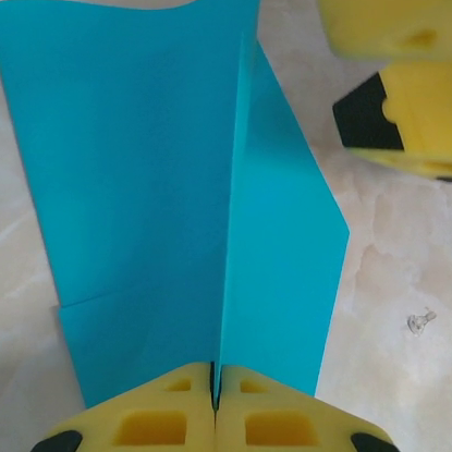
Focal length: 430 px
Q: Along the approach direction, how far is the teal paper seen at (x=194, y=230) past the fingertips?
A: 4.7cm ahead.
